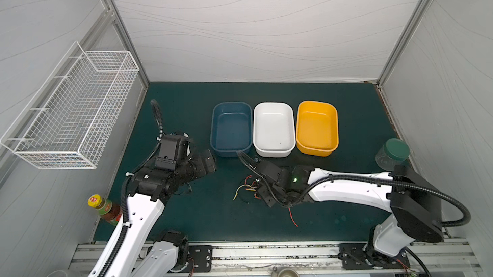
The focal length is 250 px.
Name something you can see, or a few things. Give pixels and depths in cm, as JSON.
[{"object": "green lid glass jar", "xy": [392, 154], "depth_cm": 86.7}]
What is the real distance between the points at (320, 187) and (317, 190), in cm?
1.1
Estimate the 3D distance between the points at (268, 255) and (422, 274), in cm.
44.8
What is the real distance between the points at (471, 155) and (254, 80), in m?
0.89
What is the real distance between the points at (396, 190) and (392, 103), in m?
0.84
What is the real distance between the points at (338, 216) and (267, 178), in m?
0.37
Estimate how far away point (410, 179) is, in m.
0.46
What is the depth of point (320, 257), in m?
0.77
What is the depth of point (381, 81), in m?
1.25
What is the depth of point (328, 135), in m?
1.04
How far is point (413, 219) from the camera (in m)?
0.43
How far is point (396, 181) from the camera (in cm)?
46.4
